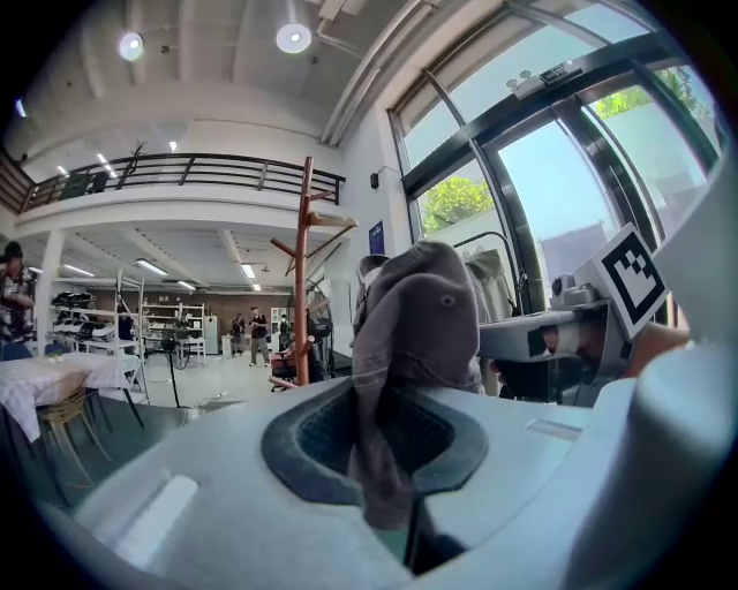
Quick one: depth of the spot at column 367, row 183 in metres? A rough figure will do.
Approximately 2.2 meters.

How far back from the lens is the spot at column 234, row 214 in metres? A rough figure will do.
1.8 meters.

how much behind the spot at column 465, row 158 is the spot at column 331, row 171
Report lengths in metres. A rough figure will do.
The spot at column 331, row 171 sits 1.6 meters further back.

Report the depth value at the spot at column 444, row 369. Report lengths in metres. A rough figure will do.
Its depth is about 0.1 meters.

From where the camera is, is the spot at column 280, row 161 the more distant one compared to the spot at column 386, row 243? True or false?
True

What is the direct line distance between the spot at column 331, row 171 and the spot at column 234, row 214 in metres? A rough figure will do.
Just about 2.0 meters.

